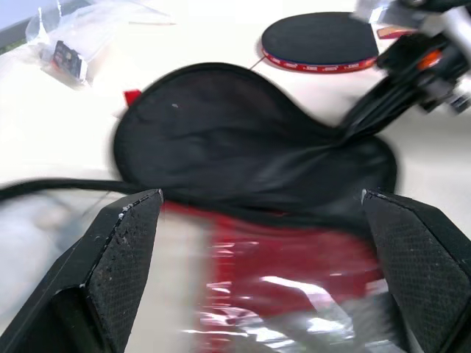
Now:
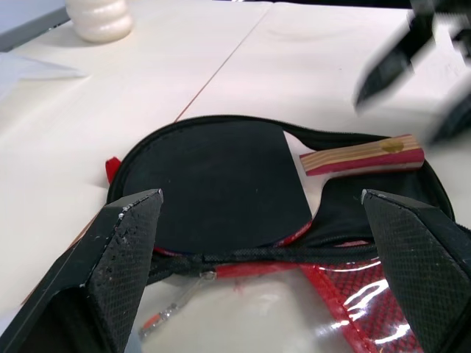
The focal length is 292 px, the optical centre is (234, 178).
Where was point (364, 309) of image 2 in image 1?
hidden
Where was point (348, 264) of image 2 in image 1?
hidden
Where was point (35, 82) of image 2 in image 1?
[138, 26]
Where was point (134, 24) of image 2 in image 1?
out of view
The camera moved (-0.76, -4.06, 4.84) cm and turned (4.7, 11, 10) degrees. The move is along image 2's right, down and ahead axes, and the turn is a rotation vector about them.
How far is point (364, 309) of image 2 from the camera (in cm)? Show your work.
In image 1: hidden, so can't triangulate
Estimated depth ≈ 16.8 cm
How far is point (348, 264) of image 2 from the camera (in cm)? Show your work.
In image 1: hidden, so can't triangulate
Estimated depth ≈ 18.2 cm
